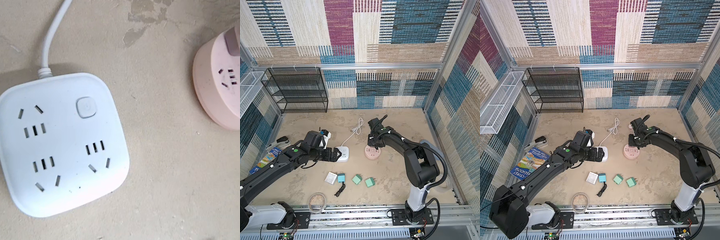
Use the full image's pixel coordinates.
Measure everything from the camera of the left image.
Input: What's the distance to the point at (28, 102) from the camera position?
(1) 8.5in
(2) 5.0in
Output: 1
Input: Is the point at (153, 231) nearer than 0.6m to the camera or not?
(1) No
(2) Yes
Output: 2
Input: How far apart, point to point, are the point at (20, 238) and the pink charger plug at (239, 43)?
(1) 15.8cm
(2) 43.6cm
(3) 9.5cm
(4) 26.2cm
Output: 4
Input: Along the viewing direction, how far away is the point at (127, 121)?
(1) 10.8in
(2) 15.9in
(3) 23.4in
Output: 1
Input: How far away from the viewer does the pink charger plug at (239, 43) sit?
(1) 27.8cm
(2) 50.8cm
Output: 1
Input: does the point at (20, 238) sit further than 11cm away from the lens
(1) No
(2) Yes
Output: 2
